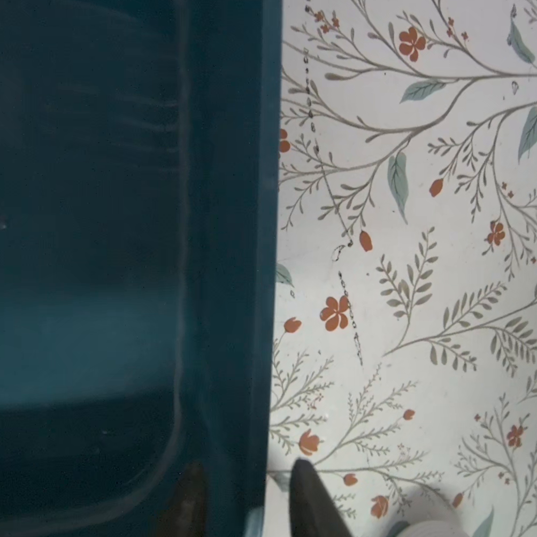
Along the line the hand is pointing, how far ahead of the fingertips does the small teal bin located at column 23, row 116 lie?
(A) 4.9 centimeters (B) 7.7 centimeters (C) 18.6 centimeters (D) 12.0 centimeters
(B) 7.7 centimeters
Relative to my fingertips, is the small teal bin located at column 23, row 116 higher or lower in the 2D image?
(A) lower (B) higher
(B) higher
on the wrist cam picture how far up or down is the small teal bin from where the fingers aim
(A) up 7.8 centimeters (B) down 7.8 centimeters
(A) up 7.8 centimeters
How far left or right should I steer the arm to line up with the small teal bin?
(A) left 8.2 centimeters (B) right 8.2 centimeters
(A) left 8.2 centimeters
